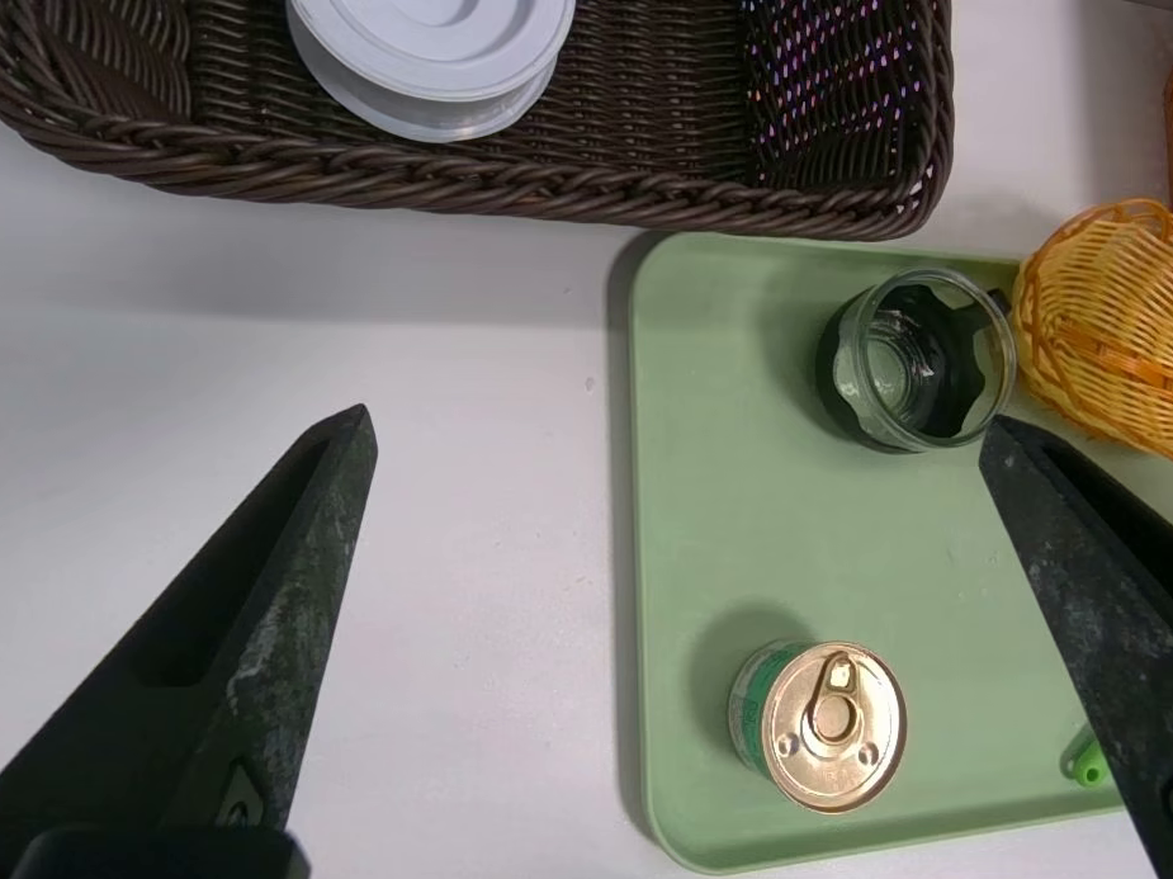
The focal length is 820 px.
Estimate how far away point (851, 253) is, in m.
0.38
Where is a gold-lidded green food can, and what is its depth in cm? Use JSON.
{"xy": [813, 708], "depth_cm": 31.9}
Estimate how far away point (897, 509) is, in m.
0.38
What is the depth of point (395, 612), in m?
0.31
